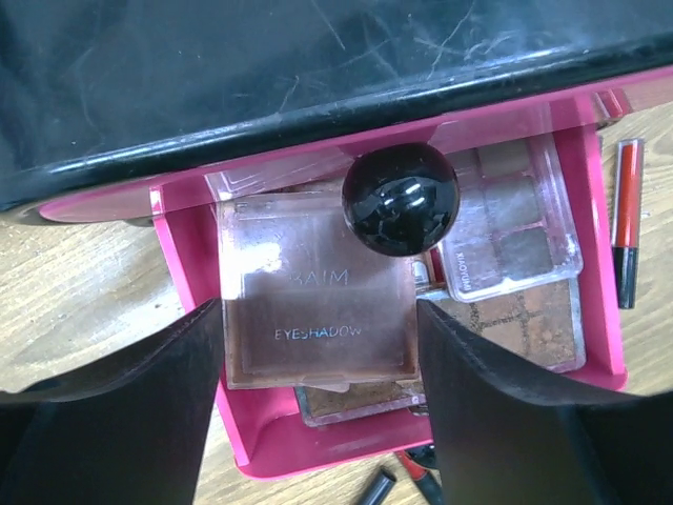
L/R of the drawer @ (274, 446) w.r.t. gripper: Left.
the palette @ (321, 307) distance from lens: 15.1 centimeters.
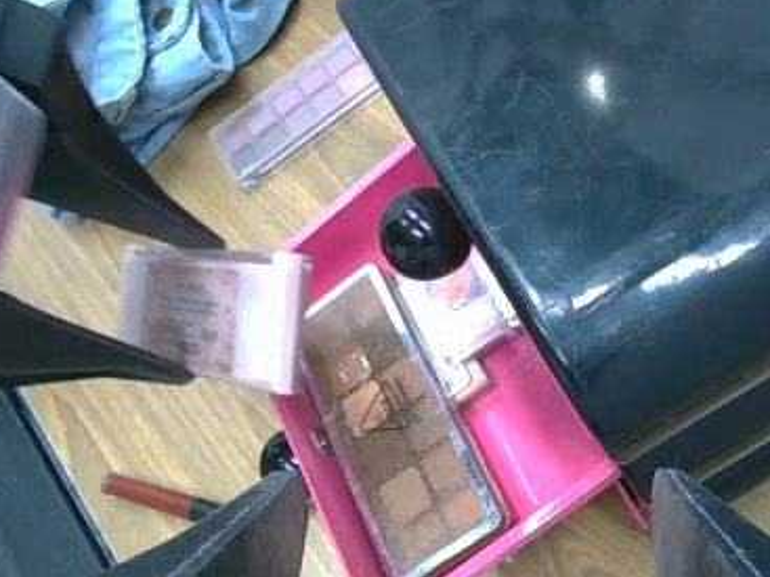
L/R of the black knob @ (426, 242) w.r.t. gripper: Left.
the black knob @ (426, 242) distance from lens: 25.8 centimeters.
